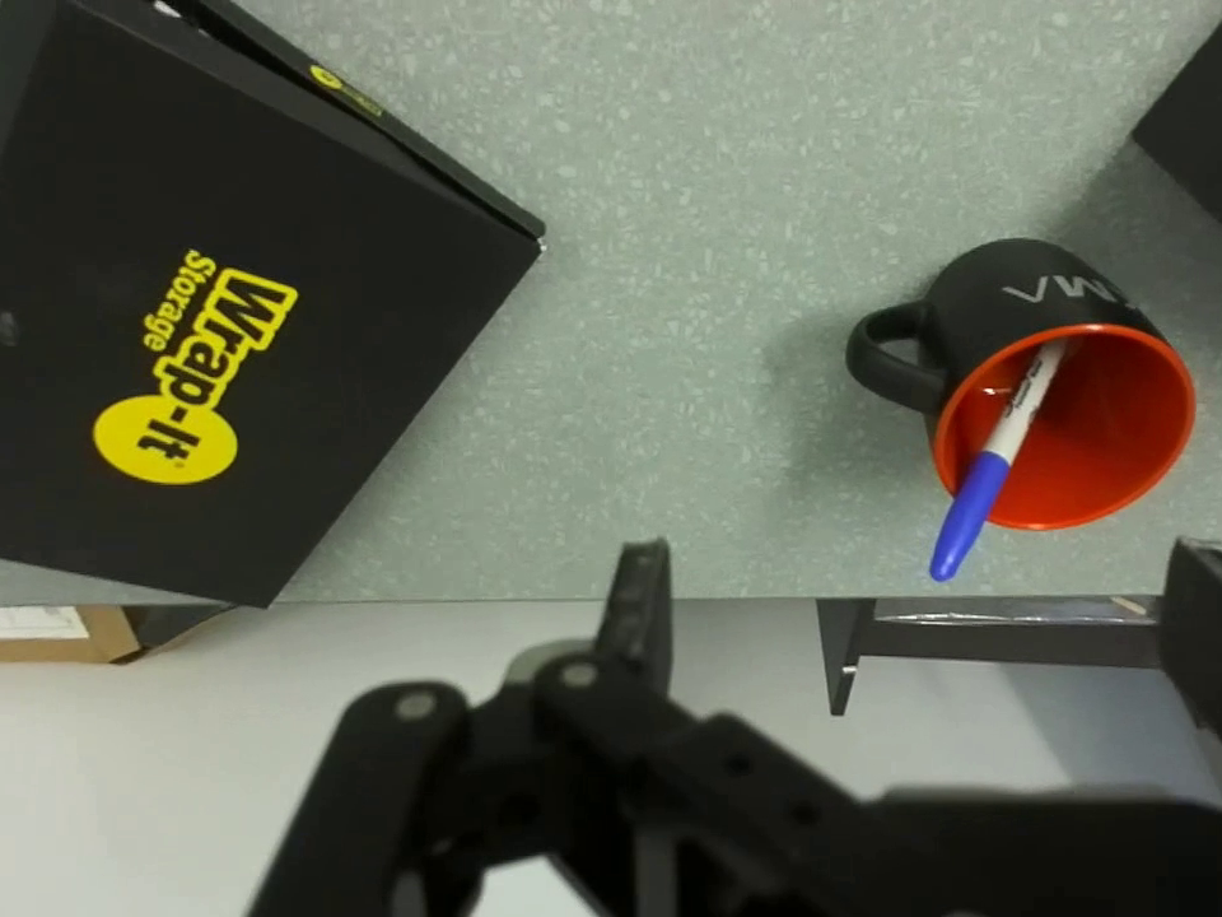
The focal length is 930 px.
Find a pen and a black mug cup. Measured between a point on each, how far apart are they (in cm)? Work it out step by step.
Pen: at (990, 466), depth ≈ 33.2 cm
Black mug cup: at (1018, 297), depth ≈ 31.9 cm
Offset in the image plane ≈ 5.8 cm
Depth offset = 33.2 − 31.9 = 1.3 cm
Straight-line distance = √(offset in the image plane² + depth offset²) = √(5.8² + 1.3²) = 5.9 cm
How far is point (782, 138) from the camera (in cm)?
34.6
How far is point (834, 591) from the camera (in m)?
0.493
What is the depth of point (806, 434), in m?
0.429
